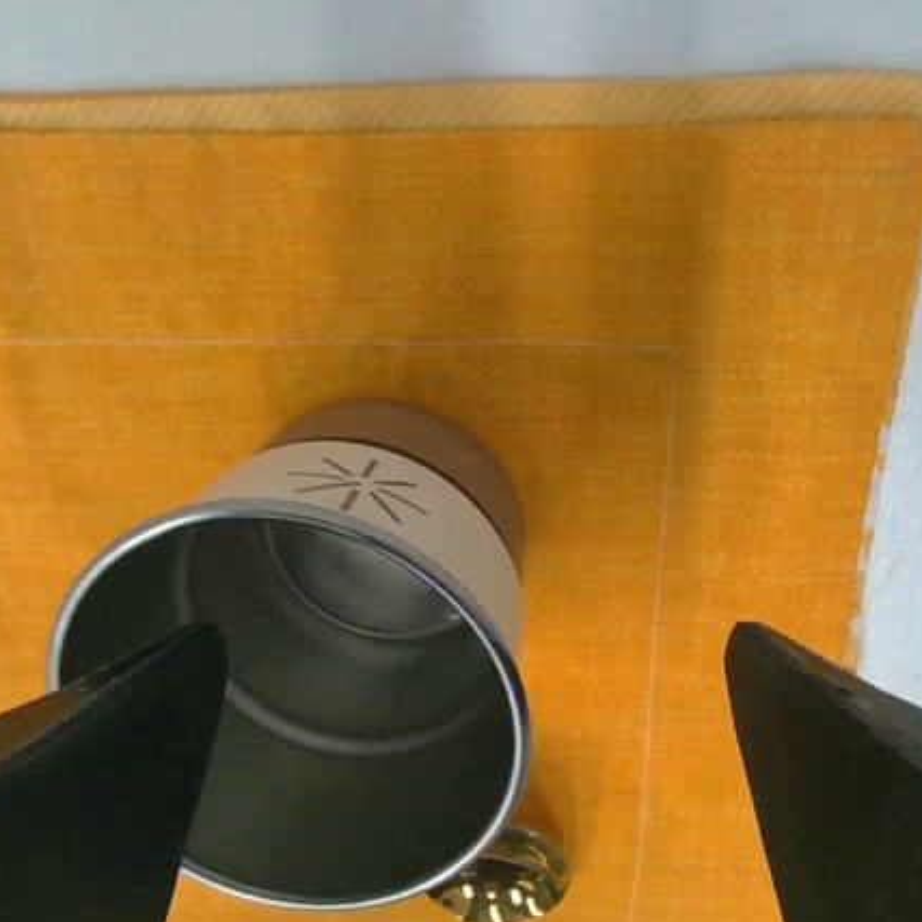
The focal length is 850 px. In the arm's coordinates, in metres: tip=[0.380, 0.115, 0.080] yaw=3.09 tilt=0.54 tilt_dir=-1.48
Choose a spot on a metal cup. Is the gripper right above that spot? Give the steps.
Metal cup: at (415, 603)
Spot straight below the gripper: (497, 528)
Error right in the image ~ -0.021 m
Error up in the image ~ -0.021 m
Image right, in the arm's axes = (cos(yaw), sin(yaw)) = (cos(3.09), sin(3.09)) = (-0.999, 0.052)
Image up, in the arm's axes = (-sin(yaw), cos(yaw)) = (-0.052, -0.999)
Move = error right * image right + error up * image up = -0.021 * (-0.999, 0.052) + (-0.021) * (-0.052, -0.999) = (0.022, 0.020) m
New position = tip + move = (0.380, 0.115) + (0.022, 0.020) = (0.402, 0.135) m
Distance to move = sqrt(0.022**2 + 0.020**2) = 0.030 m
Lined up (within 0.02 m)? 0.030 >= 0.02, so no
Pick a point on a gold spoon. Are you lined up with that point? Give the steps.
Gold spoon: at (517, 879)
Spot straight below the gripper: (497, 528)
Error right in the image ~ 0.007 m
Error up in the image ~ -0.095 m
Image right, in the arm's axes = (cos(yaw), sin(yaw)) = (cos(3.09), sin(3.09)) = (-0.999, 0.052)
Image up, in the arm's axes = (-sin(yaw), cos(yaw)) = (-0.052, -0.999)
Move = error right * image right + error up * image up = 0.007 * (-0.999, 0.052) + (-0.095) * (-0.052, -0.999) = (-0.002, 0.095) m
New position = tip + move = (0.380, 0.115) + (-0.002, 0.095) = (0.378, 0.210) m
Distance to move = sqrt((-0.002)**2 + 0.095**2) = 0.095 m
Lined up (within 0.02 m)? 0.095 >= 0.02, so no
